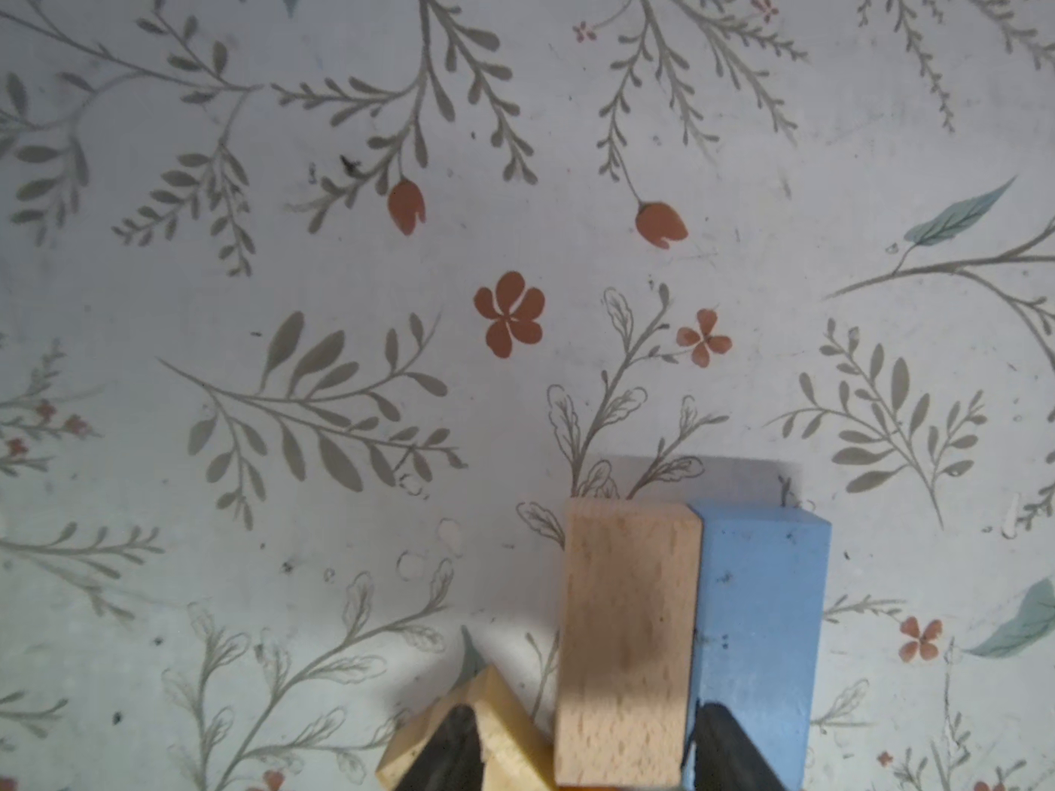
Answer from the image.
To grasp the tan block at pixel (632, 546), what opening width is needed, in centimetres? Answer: 2.9 centimetres
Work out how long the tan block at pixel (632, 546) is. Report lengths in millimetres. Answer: 61 millimetres
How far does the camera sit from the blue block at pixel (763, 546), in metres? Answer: 0.111 metres
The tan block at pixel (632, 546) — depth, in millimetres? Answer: 110 millimetres
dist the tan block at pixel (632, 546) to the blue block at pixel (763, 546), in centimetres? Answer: 2.9 centimetres
